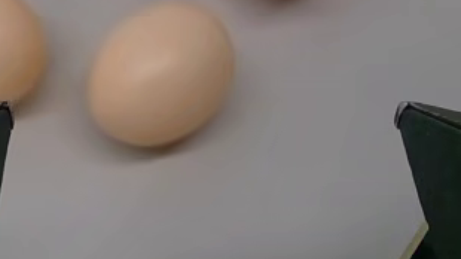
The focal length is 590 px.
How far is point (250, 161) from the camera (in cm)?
17.8
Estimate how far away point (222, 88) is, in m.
0.170
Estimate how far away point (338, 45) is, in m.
0.209
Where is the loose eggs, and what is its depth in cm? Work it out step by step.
Position in the image: (158, 70)
Endpoints: (90, 111), (231, 40)
Size in pixels = √((231 - 90)² + (111 - 40)²) = 158 px
Physical size ≈ 4.6 cm
Depth = focal length × physical size / size in pixels = 590 × 4.6 / 158 = 17.2 cm
